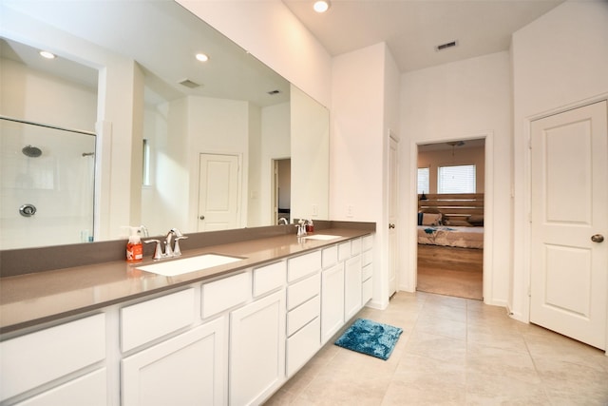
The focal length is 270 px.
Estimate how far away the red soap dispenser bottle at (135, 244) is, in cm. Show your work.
Edge pixels: (134, 227), (134, 262)
Actual span ≈ 17.6 cm
Apparent span = 262 - 227 = 35 px
Distance = focal length · actual span / apparent span = 270 · 17.6 / 35 = 135.8 cm
